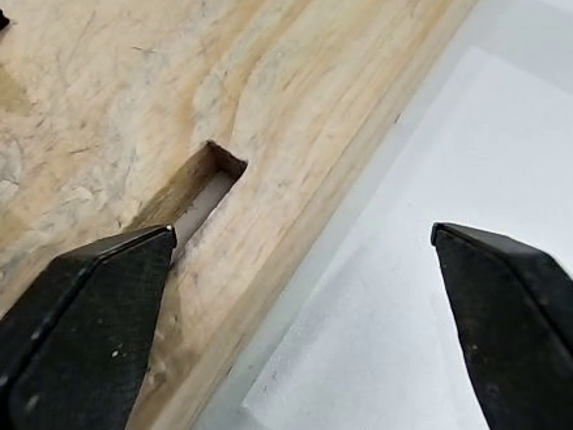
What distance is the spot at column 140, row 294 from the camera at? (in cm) about 8.3 cm
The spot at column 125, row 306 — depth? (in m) about 0.078 m
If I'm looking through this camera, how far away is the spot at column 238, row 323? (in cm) about 9.9 cm
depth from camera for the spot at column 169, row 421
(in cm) about 9.0 cm
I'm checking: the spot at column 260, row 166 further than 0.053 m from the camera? yes
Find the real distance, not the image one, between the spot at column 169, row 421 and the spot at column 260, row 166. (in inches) about 2.5 in
